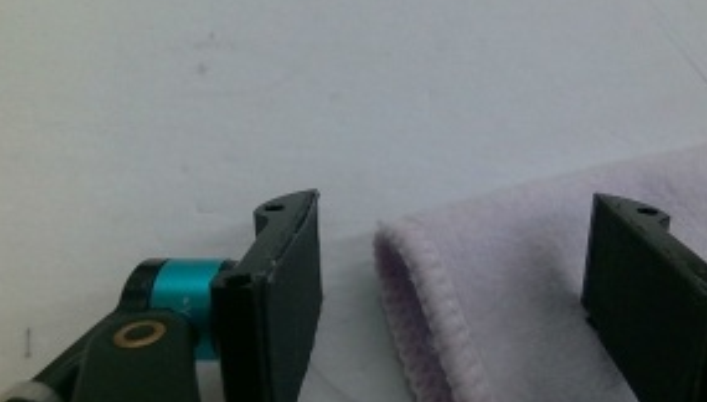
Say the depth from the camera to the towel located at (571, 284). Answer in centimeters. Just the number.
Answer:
9.8
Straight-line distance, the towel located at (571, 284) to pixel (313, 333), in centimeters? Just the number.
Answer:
4.9
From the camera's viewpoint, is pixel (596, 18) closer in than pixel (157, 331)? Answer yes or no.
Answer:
No.
